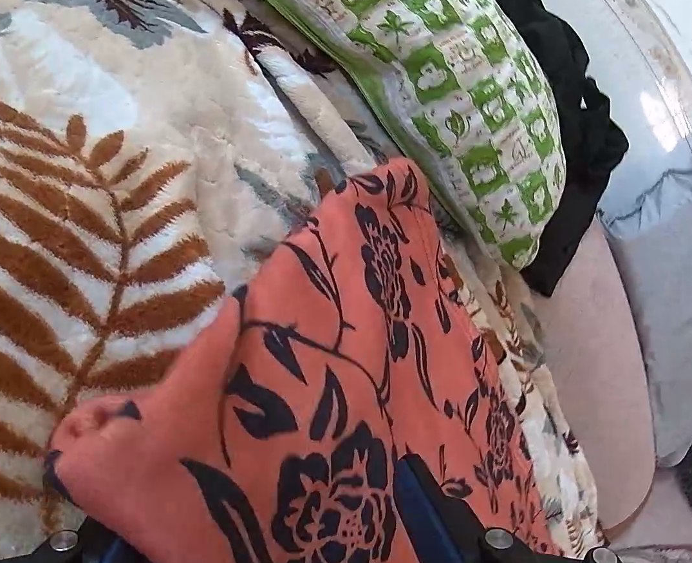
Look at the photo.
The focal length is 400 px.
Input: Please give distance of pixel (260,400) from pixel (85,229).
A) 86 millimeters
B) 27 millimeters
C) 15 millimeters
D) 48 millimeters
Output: A)
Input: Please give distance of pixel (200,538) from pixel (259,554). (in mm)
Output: 20 millimeters.
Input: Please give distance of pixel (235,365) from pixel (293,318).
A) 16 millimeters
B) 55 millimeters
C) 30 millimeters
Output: C)
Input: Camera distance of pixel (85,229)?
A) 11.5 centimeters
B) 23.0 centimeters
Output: A)
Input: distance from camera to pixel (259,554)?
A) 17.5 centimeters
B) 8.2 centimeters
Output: B)
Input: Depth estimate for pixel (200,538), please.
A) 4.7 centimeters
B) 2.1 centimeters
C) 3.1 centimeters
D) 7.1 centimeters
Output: D)
